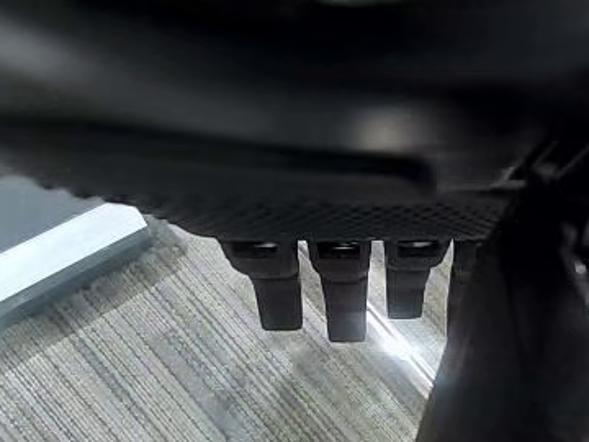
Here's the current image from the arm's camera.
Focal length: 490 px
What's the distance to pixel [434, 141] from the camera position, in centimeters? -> 6.1 cm
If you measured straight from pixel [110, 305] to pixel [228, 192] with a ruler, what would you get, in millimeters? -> 573 mm
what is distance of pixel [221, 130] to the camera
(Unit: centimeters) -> 6.7 cm
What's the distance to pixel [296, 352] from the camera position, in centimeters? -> 58.8 cm
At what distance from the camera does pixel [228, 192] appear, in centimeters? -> 7.8 cm
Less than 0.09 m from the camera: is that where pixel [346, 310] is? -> No
